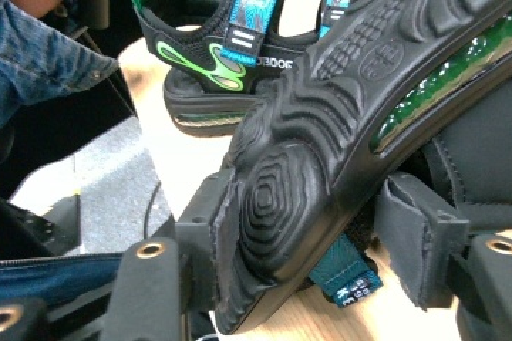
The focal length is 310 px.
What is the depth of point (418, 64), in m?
0.084
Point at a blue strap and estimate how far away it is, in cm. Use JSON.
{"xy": [256, 22], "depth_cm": 14.8}
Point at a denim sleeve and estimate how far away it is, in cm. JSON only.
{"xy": [39, 67], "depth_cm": 22.9}
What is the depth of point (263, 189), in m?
0.090
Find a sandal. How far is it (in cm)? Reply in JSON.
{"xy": [414, 57], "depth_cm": 8.4}
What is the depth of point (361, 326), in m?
0.116
